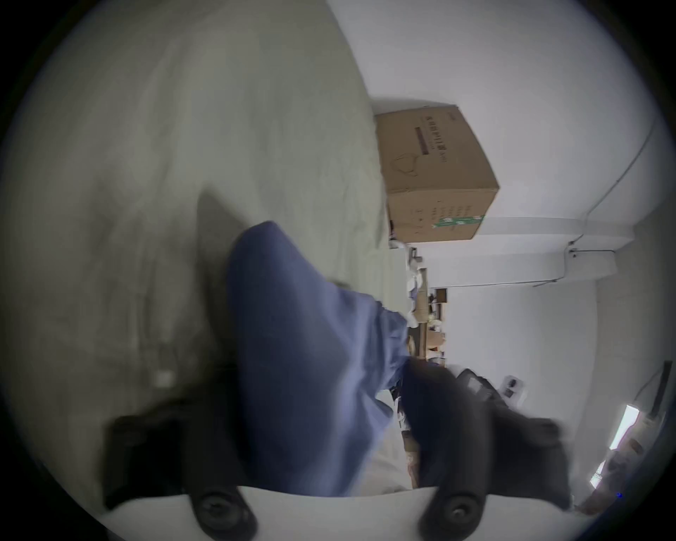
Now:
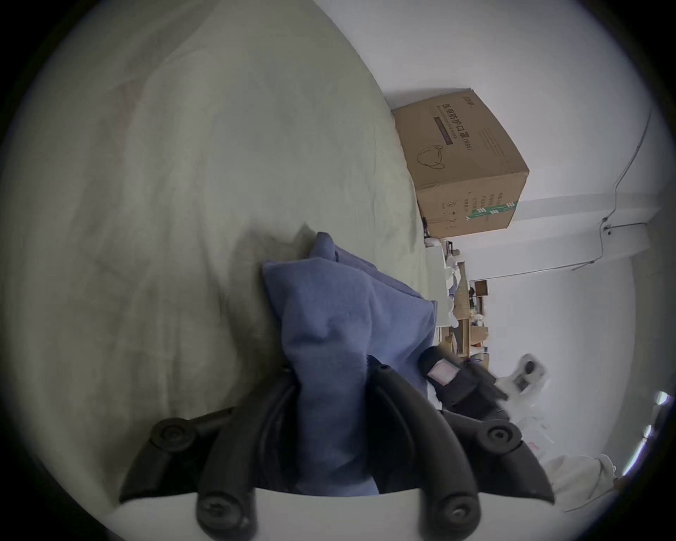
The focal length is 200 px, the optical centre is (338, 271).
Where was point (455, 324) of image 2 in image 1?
[416, 327]
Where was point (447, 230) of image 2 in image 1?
[413, 236]
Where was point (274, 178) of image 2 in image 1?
[262, 150]
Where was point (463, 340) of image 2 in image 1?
[421, 343]
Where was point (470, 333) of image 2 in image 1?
[427, 337]
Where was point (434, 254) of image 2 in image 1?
[397, 255]
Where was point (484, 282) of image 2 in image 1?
[444, 290]
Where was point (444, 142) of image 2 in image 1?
[420, 152]
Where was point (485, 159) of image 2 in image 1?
[458, 171]
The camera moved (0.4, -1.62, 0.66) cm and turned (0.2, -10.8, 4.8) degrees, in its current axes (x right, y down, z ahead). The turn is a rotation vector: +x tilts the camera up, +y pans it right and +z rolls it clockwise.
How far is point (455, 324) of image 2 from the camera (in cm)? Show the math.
In image 1: (416, 327)
Lens distortion: too large to triangulate
Estimated depth ~ 62.8 cm
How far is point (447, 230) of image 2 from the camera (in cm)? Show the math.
In image 1: (413, 236)
Lens distortion: too large to triangulate
Estimated depth ~ 98.5 cm
